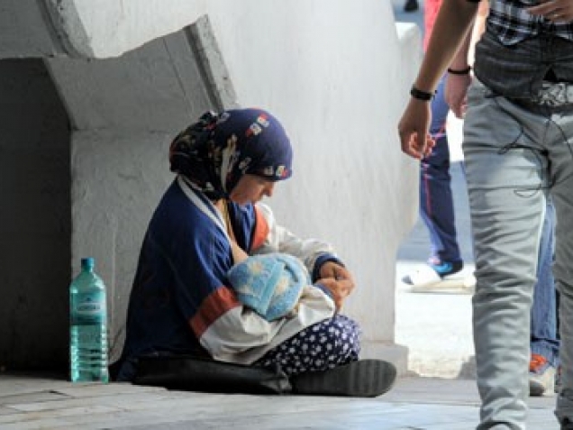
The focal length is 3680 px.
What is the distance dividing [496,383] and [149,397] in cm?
249

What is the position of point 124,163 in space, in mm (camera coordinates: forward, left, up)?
(11647, 512, 162)

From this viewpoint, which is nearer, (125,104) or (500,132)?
(500,132)

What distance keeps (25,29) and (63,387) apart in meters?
2.61

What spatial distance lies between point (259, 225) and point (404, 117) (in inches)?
102

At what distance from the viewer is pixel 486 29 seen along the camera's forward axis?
28.0 ft

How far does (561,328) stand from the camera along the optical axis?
884cm

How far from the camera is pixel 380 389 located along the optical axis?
1109 centimetres

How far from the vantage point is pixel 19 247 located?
12.2 meters

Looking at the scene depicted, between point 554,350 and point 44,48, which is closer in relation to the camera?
point 44,48

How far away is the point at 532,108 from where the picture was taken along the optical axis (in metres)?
8.36

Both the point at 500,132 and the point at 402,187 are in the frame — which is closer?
the point at 500,132

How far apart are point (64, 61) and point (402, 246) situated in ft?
34.4

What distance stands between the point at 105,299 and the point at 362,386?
39.8 inches

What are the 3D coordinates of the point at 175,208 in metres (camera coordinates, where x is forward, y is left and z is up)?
(10.86, 0.33, 0.02)

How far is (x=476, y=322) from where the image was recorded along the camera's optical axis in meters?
8.26

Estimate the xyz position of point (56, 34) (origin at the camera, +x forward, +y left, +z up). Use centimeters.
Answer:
(862, 54, 42)

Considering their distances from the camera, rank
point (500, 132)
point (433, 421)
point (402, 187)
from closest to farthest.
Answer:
point (500, 132)
point (433, 421)
point (402, 187)

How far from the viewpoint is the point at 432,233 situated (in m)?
18.8

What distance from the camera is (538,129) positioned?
328 inches

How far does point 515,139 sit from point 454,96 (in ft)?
5.25

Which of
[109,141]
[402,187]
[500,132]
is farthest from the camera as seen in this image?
[402,187]

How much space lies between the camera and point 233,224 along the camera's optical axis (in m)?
11.3
